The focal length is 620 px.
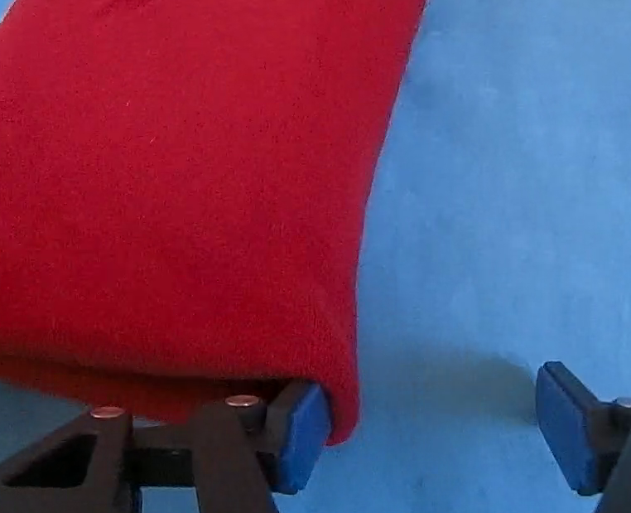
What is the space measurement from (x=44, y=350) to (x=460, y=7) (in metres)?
0.247

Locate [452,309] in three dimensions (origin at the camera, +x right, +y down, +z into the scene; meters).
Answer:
(0.038, 0.015, 0.170)

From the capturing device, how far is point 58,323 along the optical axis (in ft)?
0.489

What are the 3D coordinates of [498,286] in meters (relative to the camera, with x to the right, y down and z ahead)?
(0.052, 0.009, 0.171)

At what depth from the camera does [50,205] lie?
173mm

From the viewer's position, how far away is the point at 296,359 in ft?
0.431

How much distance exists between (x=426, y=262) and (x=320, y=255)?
0.133ft

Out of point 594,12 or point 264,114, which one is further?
point 594,12

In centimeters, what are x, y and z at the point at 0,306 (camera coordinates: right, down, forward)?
(-8.8, 1.3, 15.6)

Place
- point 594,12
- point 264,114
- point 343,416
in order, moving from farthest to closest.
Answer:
point 594,12 → point 264,114 → point 343,416

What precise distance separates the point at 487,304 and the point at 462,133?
0.243ft

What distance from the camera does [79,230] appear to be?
0.165m

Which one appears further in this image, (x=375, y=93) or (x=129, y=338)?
(x=375, y=93)

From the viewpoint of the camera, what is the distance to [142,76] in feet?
0.671

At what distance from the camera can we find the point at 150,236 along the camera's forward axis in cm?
16.0

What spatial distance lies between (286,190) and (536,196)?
83 mm

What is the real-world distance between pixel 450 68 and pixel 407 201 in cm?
8.4

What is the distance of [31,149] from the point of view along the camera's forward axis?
0.189 metres

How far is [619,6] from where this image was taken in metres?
0.281

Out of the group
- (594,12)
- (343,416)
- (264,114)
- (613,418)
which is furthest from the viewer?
(594,12)

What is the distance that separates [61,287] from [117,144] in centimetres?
5.0

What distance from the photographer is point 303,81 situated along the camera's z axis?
18.9 centimetres

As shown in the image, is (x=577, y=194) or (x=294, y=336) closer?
(x=294, y=336)
